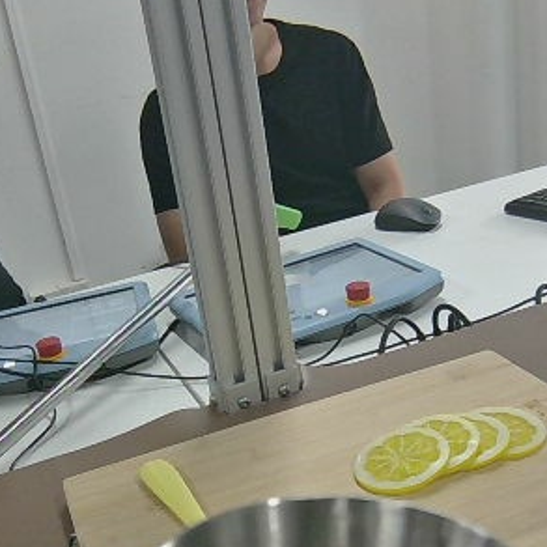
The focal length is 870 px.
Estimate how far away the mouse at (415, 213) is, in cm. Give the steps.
Actual size: about 9.9 cm
Edges: (376, 213), (441, 213)
Size in the image = 441 - 376 = 65 px
Distance from the camera = focal length * actual size / size in the image = 870 * 9.9 / 65 = 132.5 cm
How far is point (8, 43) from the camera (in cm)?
225.1
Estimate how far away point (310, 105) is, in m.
1.584
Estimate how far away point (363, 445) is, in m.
0.555
